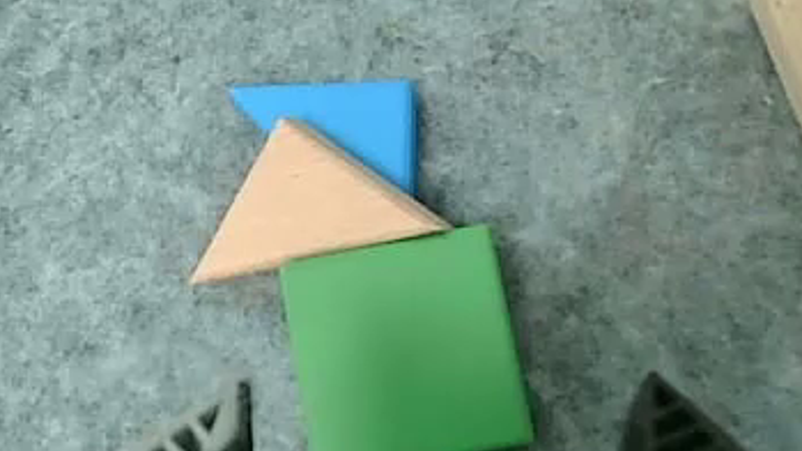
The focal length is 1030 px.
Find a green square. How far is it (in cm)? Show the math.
Location: (401, 325)
Endpoints: (296, 370), (511, 333)
Size in pixels = √((511 − 296)² + (370 − 333)²) = 218 px
Actual size ≈ 3.2 cm
Depth = focal length × actual size ÷ size in pixels = 1030 × 3.2 ÷ 218 = 15.1 cm
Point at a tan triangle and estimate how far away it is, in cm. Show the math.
Location: (309, 199)
Endpoints: (290, 121), (319, 251)
Size in pixels = √((319 − 290)² + (251 − 121)²) = 133 px
Actual size ≈ 2.1 cm
Depth = focal length × actual size ÷ size in pixels = 1030 × 2.1 ÷ 133 = 16.3 cm
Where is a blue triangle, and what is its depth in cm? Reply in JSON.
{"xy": [366, 118], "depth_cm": 16.6}
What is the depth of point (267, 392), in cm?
16.3
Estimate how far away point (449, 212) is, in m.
0.17
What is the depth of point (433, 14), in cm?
17.7
